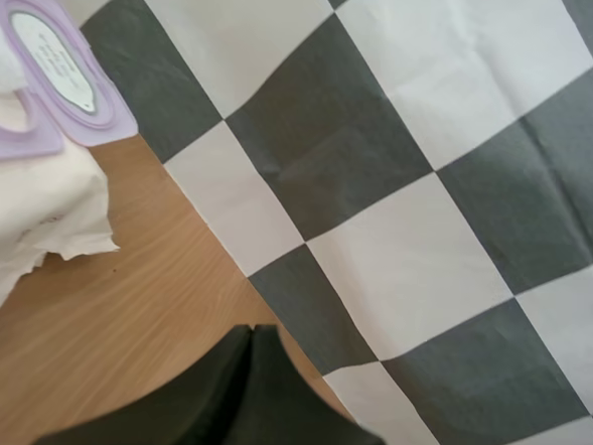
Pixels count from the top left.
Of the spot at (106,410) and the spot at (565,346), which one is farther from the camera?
The spot at (565,346) is further.
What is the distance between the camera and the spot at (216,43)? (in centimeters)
Roughly 38.9 cm.
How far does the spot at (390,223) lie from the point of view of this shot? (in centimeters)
Maybe 37.8 cm.
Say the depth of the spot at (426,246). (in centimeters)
37.8 cm or so.
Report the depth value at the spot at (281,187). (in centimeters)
Roughly 41.7 cm from the viewpoint.
